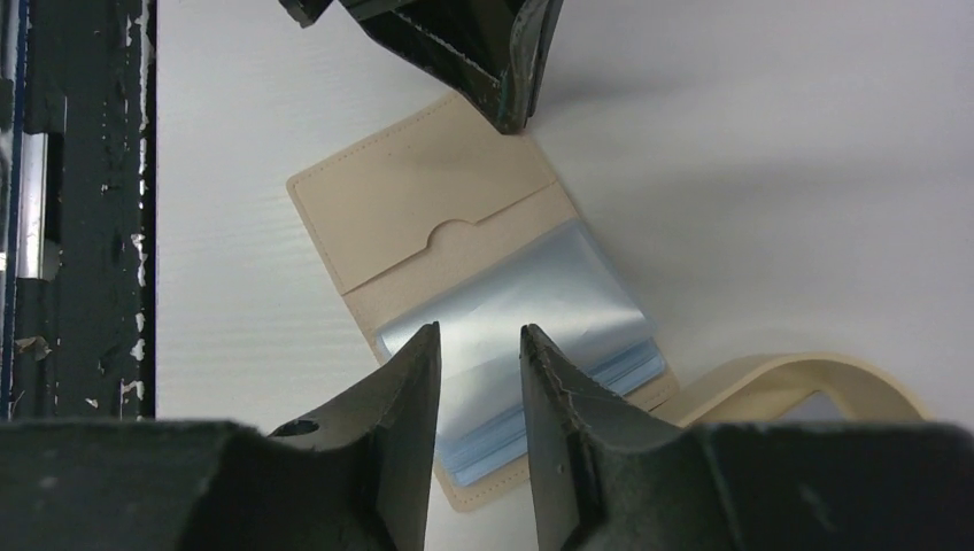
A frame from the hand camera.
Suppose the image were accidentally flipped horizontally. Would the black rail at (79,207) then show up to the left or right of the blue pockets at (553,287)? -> right
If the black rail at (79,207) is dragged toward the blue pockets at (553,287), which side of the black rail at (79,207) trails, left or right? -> left
